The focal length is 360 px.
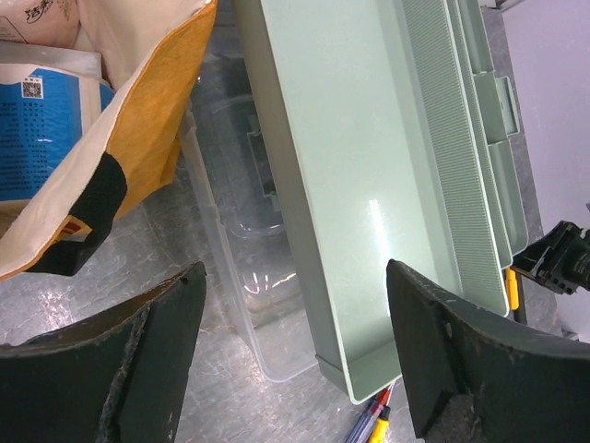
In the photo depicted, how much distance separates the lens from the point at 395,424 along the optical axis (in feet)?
1.768

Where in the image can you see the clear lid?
(241, 277)

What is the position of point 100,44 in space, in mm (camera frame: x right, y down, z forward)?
(-193, -171, 344)

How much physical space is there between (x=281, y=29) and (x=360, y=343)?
24.4 centimetres

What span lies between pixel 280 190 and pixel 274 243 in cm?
22.1

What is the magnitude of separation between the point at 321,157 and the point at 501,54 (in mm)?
652

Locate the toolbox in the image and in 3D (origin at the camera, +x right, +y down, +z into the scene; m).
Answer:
(350,185), at (0.039, -0.029, 0.284)

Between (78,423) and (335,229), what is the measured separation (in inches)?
8.77

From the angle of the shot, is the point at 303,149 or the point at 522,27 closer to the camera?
the point at 303,149

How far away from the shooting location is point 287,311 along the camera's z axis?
1.533 feet

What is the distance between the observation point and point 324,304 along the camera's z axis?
23.3 cm

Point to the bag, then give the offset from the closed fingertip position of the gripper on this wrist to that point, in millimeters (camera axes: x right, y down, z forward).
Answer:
(152, 120), offset (-100, -90, 98)

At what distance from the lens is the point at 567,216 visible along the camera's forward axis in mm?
726

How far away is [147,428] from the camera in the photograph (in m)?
0.091

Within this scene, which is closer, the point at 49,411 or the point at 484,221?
the point at 49,411

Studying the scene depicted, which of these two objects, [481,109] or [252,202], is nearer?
[252,202]

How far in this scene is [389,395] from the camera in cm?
52.5

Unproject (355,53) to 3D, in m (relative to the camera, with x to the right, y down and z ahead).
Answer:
(0.044, -0.137, 0.291)

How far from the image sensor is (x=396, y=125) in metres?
0.308

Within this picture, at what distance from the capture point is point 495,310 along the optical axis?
311mm
